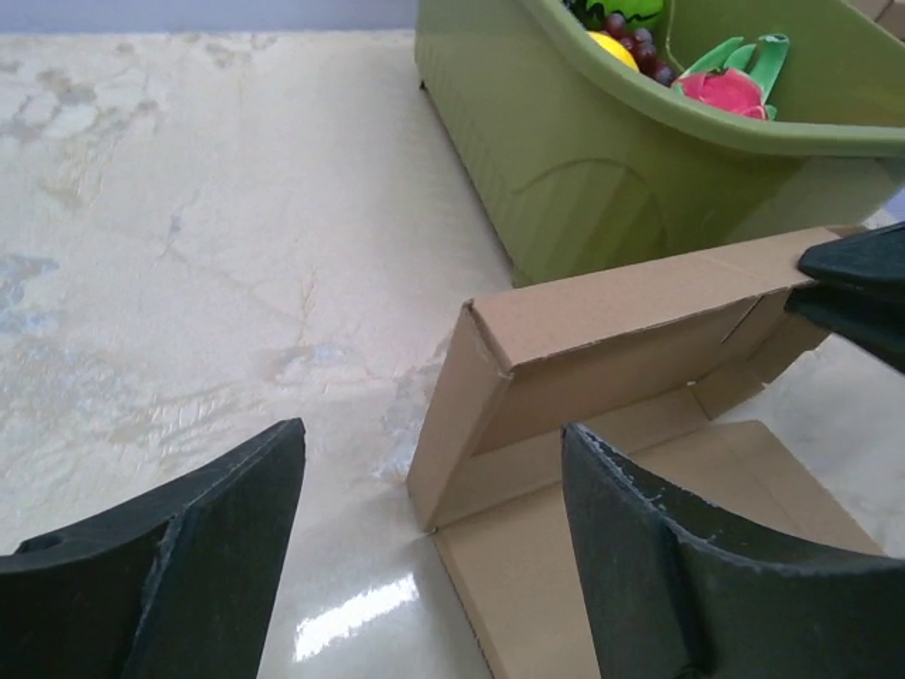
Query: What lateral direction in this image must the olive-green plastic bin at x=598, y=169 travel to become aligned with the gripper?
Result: left
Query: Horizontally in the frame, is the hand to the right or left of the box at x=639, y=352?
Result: left
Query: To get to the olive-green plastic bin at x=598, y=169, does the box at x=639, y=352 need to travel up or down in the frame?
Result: up
